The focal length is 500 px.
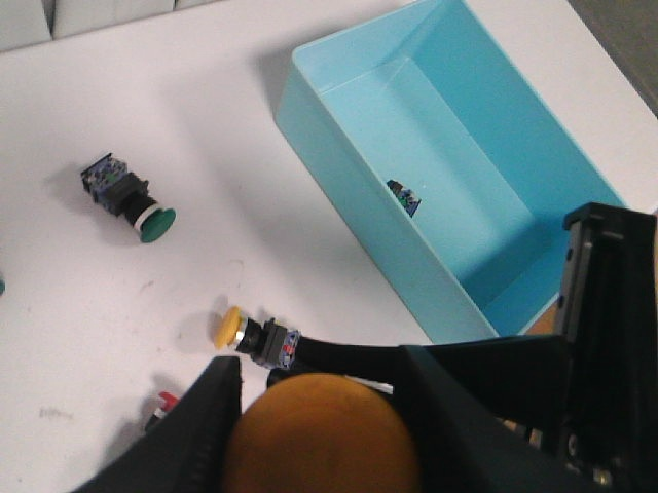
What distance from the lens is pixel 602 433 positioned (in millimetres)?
161

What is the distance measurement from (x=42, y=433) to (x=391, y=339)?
30.2cm

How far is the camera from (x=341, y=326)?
19.12 inches

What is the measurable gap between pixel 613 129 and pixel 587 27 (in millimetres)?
183

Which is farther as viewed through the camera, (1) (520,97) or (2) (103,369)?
(1) (520,97)

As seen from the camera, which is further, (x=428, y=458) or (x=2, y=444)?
(x=2, y=444)

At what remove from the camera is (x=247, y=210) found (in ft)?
1.61

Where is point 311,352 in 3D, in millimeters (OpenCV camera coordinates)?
(-8, 59, 232)

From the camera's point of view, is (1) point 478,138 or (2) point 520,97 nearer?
(2) point 520,97

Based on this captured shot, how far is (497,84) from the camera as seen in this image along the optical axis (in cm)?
57.0

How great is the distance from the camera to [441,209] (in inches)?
22.46

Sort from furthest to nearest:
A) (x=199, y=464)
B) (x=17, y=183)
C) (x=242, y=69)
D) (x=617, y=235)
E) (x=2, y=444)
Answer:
(x=242, y=69) → (x=17, y=183) → (x=2, y=444) → (x=617, y=235) → (x=199, y=464)

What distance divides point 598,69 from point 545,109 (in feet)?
0.98

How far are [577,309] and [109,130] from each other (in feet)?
1.39

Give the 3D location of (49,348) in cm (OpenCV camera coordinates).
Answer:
(-21.6, 9.7, 39.3)

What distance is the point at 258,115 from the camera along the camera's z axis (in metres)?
0.53

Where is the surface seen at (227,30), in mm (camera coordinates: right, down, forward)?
(-110, -210, 549)

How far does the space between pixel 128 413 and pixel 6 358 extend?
9.8 cm

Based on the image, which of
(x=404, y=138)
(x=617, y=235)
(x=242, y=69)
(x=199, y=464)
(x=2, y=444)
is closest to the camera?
(x=199, y=464)

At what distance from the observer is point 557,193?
1.902 ft

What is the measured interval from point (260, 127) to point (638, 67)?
0.64m

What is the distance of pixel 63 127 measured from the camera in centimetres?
45.2

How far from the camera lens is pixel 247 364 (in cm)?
43.9
